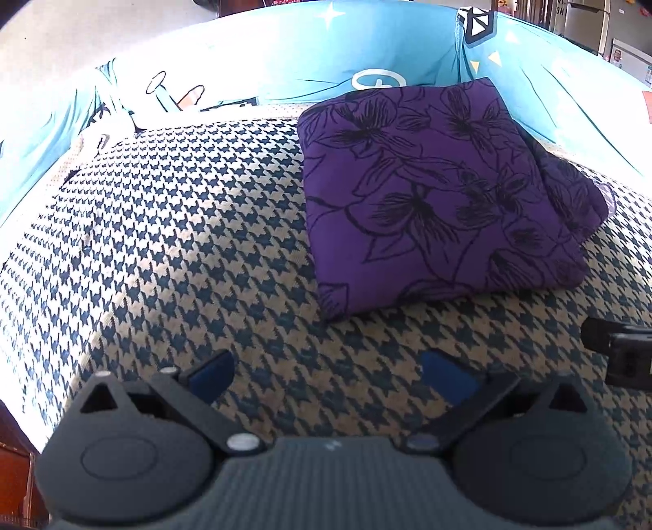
How far is the folded cloth at [440, 196] away from the cushion at [183, 245]? (Unit: millimetres)
231 millimetres
If you measured from the camera, how much farther would the cushion at [183, 245] be than the folded cloth at [440, 196]? (Unit: millimetres)
50 millimetres
Would you say pixel [313, 50] or pixel [168, 104] is farther from the camera?
Pixel [168, 104]
What distance is pixel [114, 312] from the camera at? (Unit: millimetres)
219 millimetres
Of the two, pixel [464, 120] and pixel [578, 269], which one is farther back?
Pixel [464, 120]
what depth is pixel [384, 104] at
(Unit: millimetres)
263 millimetres
